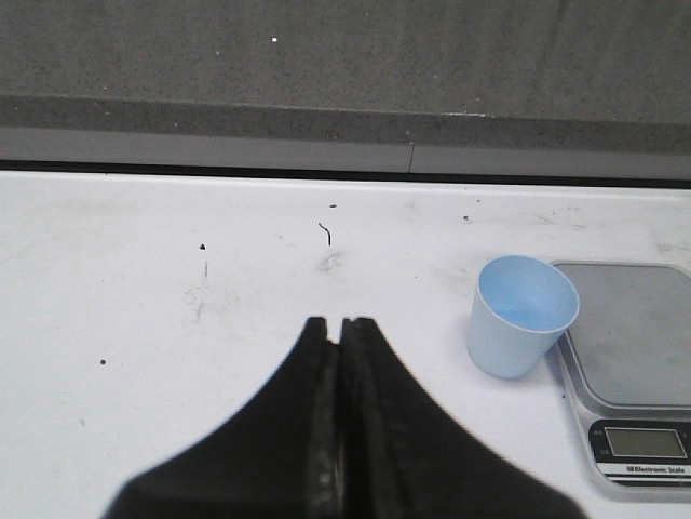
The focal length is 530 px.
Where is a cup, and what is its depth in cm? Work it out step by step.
Position in the image: (526, 303)
Endpoints: (509, 378), (536, 260)
Span in the image = √((536 − 509)² + (378 − 260)²) = 121 px
Real span ≈ 9.9 cm
Depth = focal length × real span / span in the image = 530 × 9.9 / 121 = 43.4 cm
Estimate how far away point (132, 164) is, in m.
0.602
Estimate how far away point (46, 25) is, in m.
0.633
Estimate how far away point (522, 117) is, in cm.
55.6
